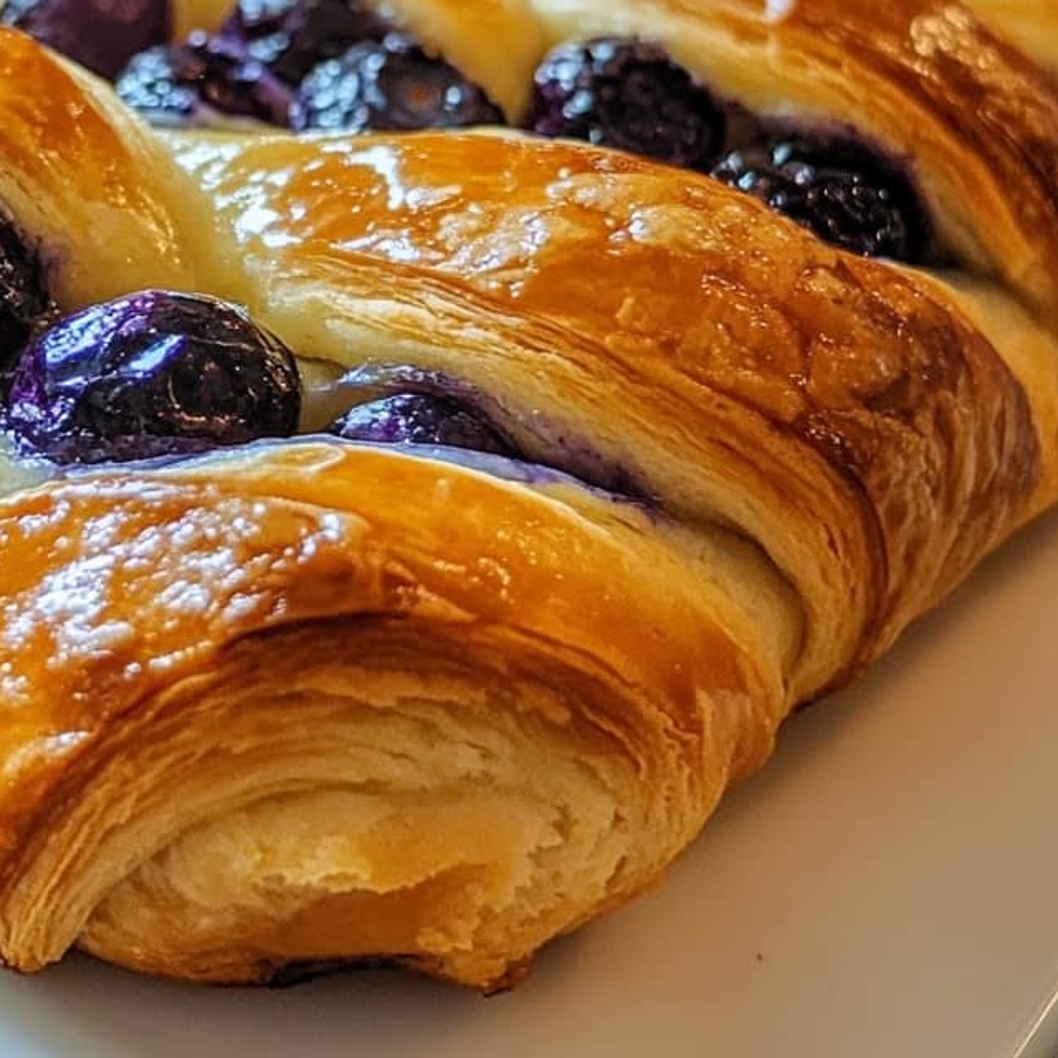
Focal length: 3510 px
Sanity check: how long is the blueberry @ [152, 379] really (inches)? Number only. 0.6
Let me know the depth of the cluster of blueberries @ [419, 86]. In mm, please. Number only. 196
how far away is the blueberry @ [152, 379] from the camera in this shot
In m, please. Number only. 0.173
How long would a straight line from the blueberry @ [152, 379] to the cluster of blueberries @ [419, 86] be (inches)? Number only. 1.2
